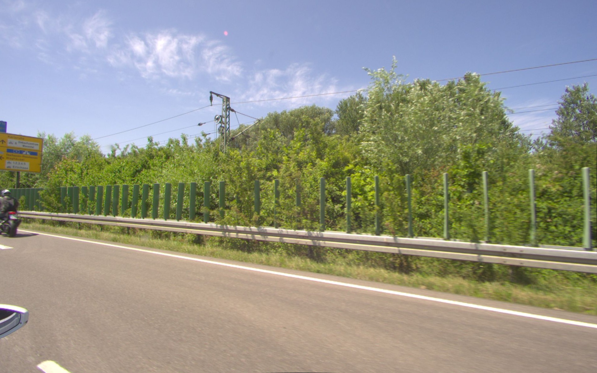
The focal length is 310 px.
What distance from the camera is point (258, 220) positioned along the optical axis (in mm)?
7855

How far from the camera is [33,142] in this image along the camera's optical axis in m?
22.4

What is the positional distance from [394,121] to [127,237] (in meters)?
9.39

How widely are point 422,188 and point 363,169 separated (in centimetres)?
233

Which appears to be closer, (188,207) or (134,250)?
(134,250)

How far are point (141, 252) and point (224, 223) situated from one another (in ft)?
7.48

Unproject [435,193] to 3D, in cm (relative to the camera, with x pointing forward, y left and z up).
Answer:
(819, -366, -3)

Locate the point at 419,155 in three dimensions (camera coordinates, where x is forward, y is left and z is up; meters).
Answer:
(8.70, -3.45, 1.00)

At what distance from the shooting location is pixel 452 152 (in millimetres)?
9355

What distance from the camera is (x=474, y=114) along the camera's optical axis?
321 inches

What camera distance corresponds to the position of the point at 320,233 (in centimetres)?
676

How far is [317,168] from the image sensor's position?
1022 centimetres

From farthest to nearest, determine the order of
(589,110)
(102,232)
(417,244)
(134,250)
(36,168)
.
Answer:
(589,110) → (36,168) → (102,232) → (134,250) → (417,244)

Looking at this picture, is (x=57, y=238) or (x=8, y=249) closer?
(x=8, y=249)

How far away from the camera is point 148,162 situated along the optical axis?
1659 cm

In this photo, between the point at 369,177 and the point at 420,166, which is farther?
the point at 369,177

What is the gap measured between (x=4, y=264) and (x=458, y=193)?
10.6 meters

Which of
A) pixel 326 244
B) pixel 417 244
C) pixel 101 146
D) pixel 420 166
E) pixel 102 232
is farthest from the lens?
pixel 101 146

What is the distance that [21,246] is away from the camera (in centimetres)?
893

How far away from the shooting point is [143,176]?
16129 mm

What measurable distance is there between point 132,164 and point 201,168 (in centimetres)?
623

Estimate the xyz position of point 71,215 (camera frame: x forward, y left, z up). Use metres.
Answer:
(13.42, 10.02, -0.98)

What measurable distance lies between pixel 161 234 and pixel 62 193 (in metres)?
8.04
